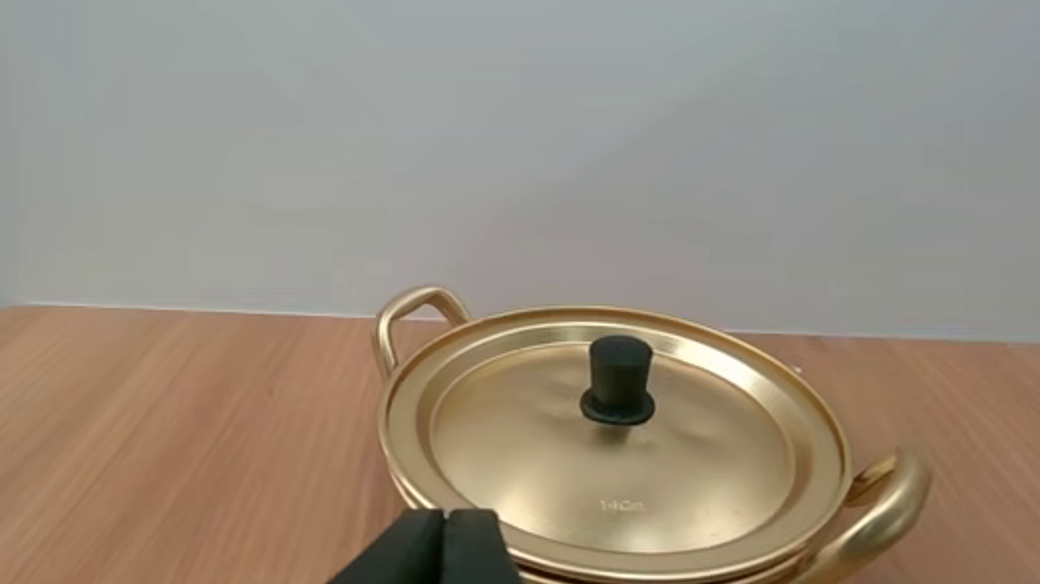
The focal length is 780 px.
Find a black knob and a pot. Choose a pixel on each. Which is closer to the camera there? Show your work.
Black knob: pixel (619, 400), depth ≈ 27.1 cm
Pot: pixel (675, 493), depth ≈ 24.5 cm
Depths: 24.5 < 27.1
Answer: pot
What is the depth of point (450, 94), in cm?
43.4
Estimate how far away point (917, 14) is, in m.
0.41
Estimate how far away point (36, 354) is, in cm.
44.5
